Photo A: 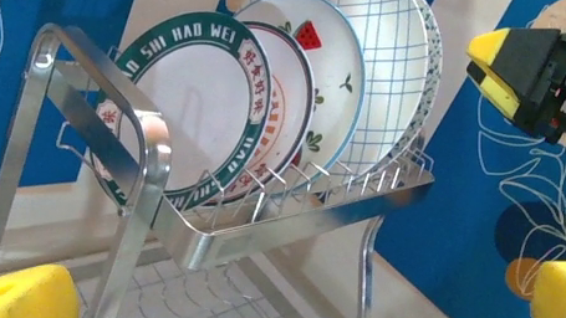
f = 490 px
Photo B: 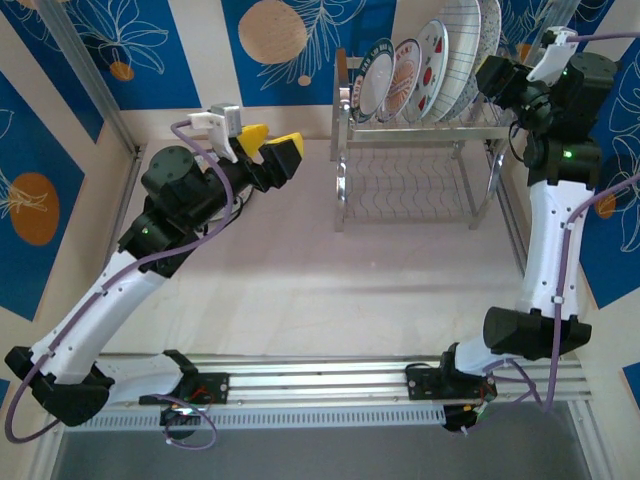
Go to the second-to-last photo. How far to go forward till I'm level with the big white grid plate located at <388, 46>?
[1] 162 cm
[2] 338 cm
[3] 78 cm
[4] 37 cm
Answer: [4]
